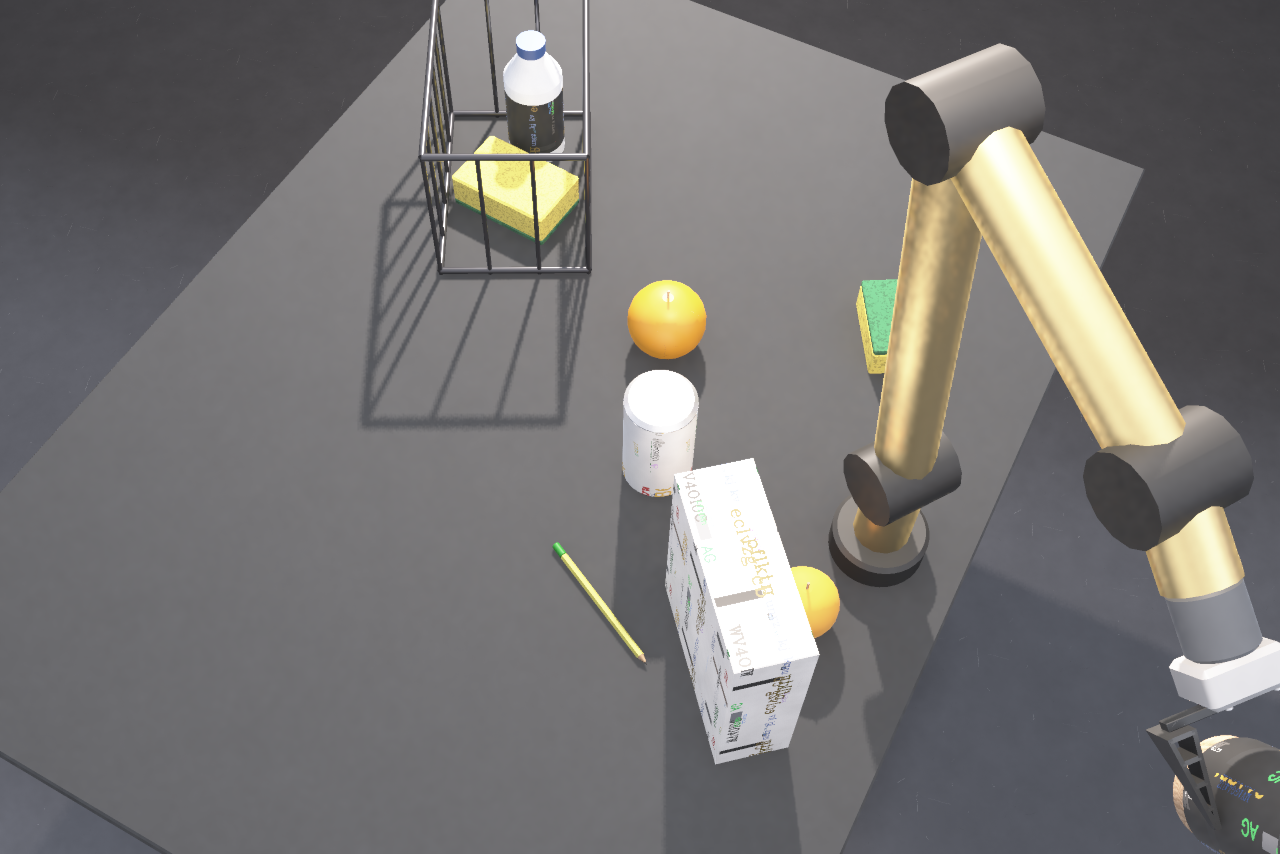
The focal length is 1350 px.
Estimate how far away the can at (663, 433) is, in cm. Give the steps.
Real size ≈ 6.3 cm
Edge pixels: (623, 432), (695, 434)
Apparent size = sqrt((695 - 623)^2 + (434 - 432)^2) = 72 px
Distance from the camera = focal length * real size / apparent size = 1350 * 6.3 / 72 = 118.1 cm
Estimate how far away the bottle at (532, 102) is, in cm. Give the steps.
Real size ≈ 13.5 cm
Edge pixels: (530, 31), (535, 152)
Apparent size = sqrt((535 - 530)^2 + (152 - 31)^2) = 121 px
Distance from the camera = focal length * real size / apparent size = 1350 * 13.5 / 121 = 150.6 cm
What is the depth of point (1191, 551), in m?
0.82
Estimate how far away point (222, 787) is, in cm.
111.7
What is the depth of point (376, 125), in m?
1.52
